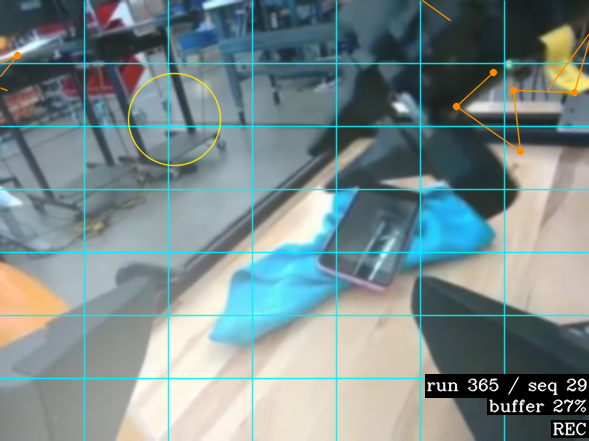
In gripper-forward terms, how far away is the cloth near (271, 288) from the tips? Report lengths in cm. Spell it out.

Twenty-six centimetres.

